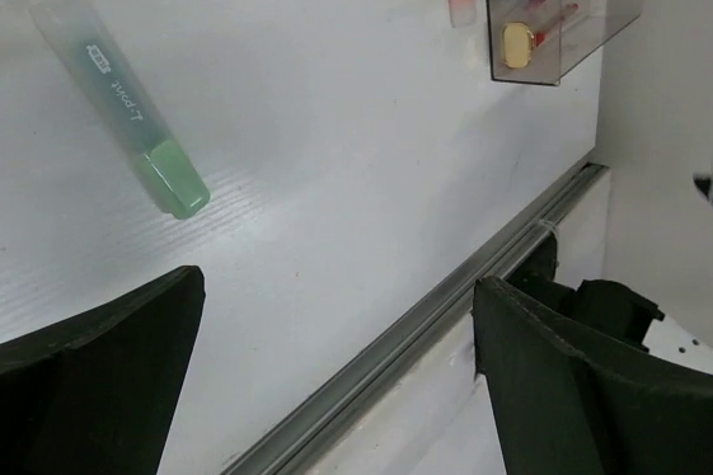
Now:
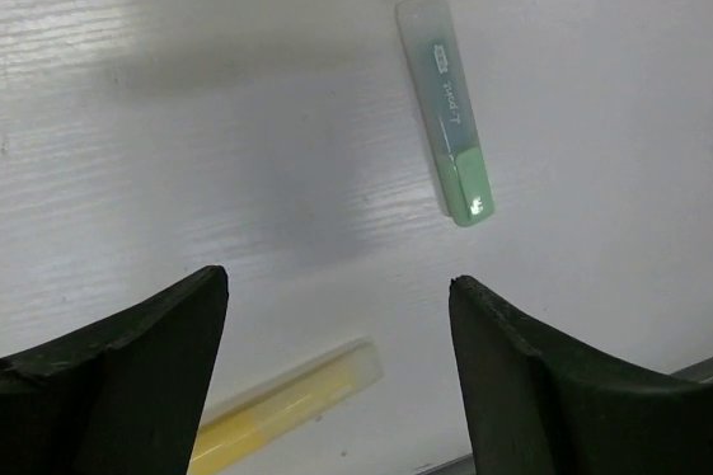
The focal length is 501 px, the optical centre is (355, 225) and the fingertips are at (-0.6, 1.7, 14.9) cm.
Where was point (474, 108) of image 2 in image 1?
[157, 103]
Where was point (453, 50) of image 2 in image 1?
[111, 47]
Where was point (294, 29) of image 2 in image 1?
out of view
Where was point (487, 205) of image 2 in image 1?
[201, 194]
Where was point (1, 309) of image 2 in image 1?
out of view
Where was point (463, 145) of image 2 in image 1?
[154, 141]
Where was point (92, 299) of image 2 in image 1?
out of view
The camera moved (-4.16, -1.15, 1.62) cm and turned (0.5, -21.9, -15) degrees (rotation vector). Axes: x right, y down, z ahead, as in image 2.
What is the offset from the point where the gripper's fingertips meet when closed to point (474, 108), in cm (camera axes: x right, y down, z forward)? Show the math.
Match in image 1: (157, 103)
Lens distortion: small
Corrected for the turn = (157, 103) rotated by (-0.5, 21.9, 15) degrees = (391, 95)
Disparity in x = 391 - 474 = -83 px
Pixels from centre = 391 - 355 = 36 px
Depth = (focal length · move right - pixels from centre · move ahead) / disparity = (501 · (-4.16) - 36 · 1.62) / (-83) = (-2084.16 - 58.32) / (-83) = -2142.48 / (-83) = 25.8 cm
Right of the camera = (x - centre x) · depth / focal length = (474 - 355) · 25.8 / 501 = 6.1 cm
Down from the camera = (y - centre y) · depth / focal length = (108 - 225) · 25.8 / 501 = -6.0 cm
From the fingertips = (right, down, depth) - fingertips = (6.1, -6.0, 25.8) - (-0.6, 1.7, 14.9) = (6.7, -7.7, 10.9) cm
Is that point where the fingertips would close? no
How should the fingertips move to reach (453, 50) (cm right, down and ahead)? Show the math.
Match in image 1: (111, 47)
Lens distortion: small
Corrected for the turn = (111, 47) rotated by (-0.5, 21.9, 15) degrees = (365, 38)
Disparity in x = 365 - 453 = -88 px
Pixels from centre = 365 - 355 = 10 px
Depth = (focal length · move right - pixels from centre · move ahead) / disparity = (501 · (-4.16) - 10 · 1.62) / (-88) = (-2084.16 - 16.2) / (-88) = -2100.36 / (-88) = 23.9 cm
Right of the camera = (x - centre x) · depth / focal length = (453 - 355) · 23.9 / 501 = 4.7 cm
Down from the camera = (y - centre y) · depth / focal length = (50 - 225) · 23.9 / 501 = -8.3 cm
From the fingertips = (right, down, depth) - fingertips = (4.7, -8.3, 23.9) - (-0.6, 1.7, 14.9) = (5.3, -10.0, 9.0) cm
Is that point where the fingertips would close? no
